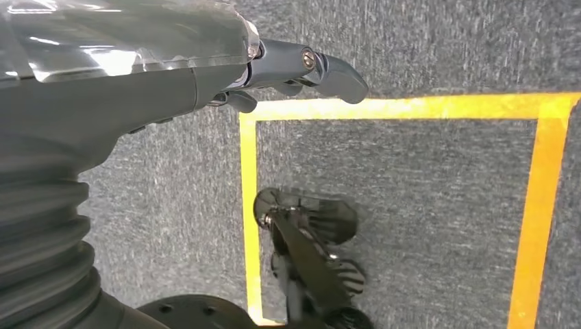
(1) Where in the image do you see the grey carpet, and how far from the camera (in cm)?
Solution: 411,205, 44.1 centimetres
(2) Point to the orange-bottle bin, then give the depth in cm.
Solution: Not visible
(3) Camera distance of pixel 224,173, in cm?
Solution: 54.5
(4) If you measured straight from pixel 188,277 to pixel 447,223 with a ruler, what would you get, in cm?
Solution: 50.6
